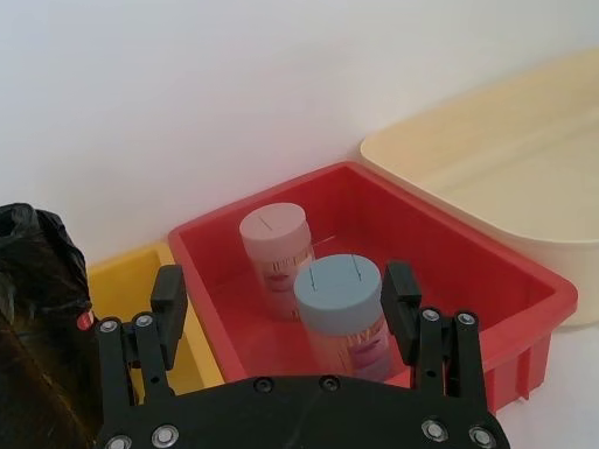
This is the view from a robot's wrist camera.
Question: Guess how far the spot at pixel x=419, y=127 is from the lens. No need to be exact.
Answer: 487 mm

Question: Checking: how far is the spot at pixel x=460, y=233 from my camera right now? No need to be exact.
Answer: 308 mm

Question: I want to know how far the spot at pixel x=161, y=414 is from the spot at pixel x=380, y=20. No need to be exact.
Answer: 404 mm

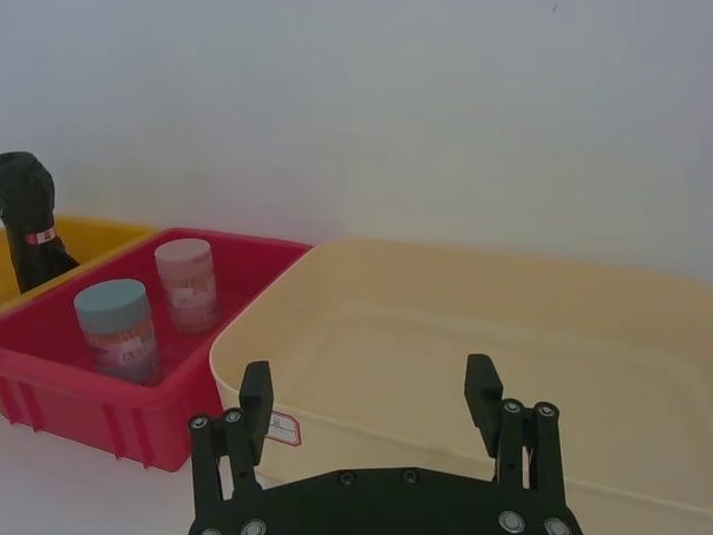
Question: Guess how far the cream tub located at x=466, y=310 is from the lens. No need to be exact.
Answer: 454 mm

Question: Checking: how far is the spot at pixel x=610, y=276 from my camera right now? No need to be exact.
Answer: 394 mm

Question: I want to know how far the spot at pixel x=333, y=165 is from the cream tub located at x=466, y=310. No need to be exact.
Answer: 190 mm

